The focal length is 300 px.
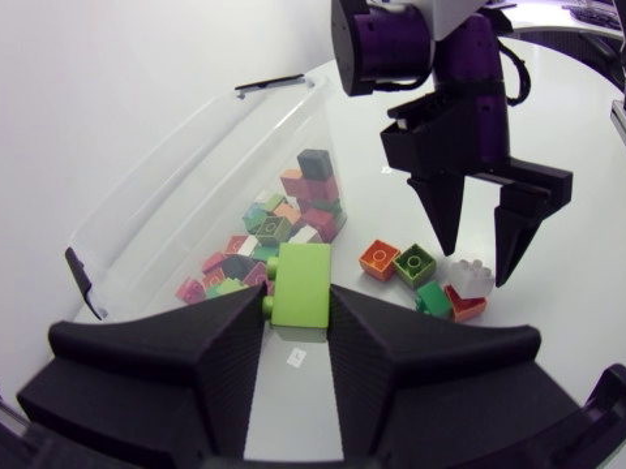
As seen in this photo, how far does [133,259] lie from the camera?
294 millimetres

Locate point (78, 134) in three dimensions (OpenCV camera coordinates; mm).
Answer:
(-444, -182, 408)

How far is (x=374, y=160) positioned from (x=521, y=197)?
29.8 cm

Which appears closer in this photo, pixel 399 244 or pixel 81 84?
pixel 399 244

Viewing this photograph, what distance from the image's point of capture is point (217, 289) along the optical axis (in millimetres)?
216

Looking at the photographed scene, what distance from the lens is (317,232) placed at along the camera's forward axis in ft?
1.065

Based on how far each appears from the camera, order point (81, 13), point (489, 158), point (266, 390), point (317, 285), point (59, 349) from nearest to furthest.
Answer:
point (59, 349), point (317, 285), point (489, 158), point (266, 390), point (81, 13)

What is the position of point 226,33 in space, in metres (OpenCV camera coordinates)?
(-0.230, -0.546, 0.643)

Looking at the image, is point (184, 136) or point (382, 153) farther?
point (382, 153)

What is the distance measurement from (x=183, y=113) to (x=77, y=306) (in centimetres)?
49.9

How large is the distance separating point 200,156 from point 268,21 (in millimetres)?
709

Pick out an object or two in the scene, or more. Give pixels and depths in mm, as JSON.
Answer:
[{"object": "lime brick", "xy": [305, 289], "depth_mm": 101}, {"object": "container", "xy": [171, 207], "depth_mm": 327}]

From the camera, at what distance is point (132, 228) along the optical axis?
29.0 centimetres

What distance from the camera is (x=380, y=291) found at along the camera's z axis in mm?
293

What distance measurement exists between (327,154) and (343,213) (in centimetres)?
8.9

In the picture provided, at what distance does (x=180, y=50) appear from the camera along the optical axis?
548 mm

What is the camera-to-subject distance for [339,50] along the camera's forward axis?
0.173 meters

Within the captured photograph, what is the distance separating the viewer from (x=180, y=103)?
0.591m
